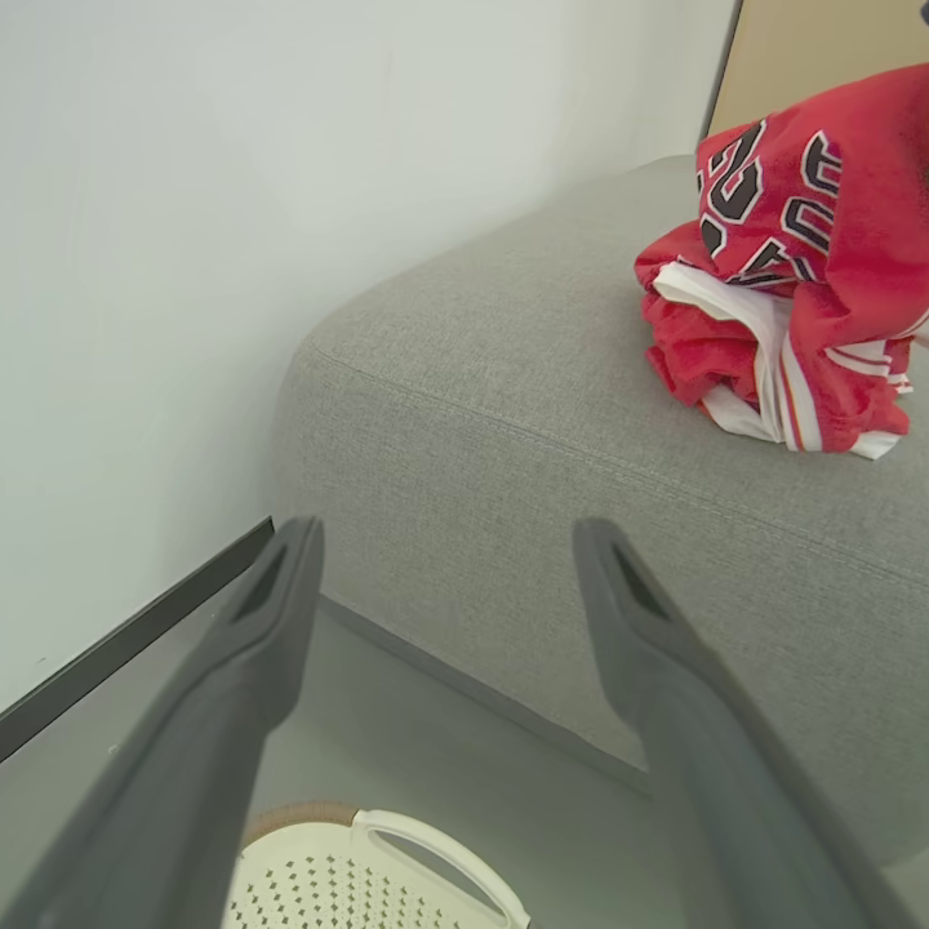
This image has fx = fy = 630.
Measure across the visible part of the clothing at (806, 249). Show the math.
True span ≈ 18.9 cm
Edges: (752, 124), (892, 443)
Apparent span = √((892 - 752)² + (443 - 124)²) = 348 px
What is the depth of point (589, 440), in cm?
37.2
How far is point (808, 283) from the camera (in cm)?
33.0
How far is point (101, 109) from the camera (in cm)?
38.1
